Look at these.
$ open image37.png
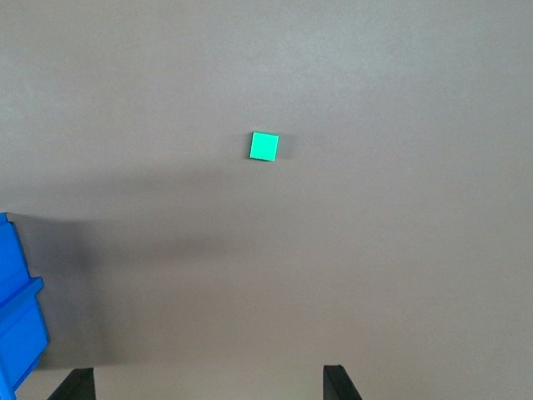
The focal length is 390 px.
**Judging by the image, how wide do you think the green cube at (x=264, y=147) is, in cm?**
approx. 4.0cm

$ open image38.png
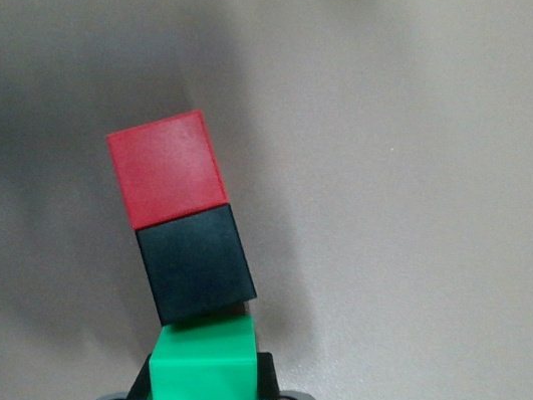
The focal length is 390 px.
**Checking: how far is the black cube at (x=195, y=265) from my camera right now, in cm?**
approx. 12.7cm

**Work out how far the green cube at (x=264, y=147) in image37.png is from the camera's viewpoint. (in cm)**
approx. 53.8cm

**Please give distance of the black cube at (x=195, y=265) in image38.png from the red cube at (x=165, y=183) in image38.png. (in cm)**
approx. 2.9cm

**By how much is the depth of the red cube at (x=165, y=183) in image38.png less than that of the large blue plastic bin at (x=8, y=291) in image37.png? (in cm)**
45.2cm

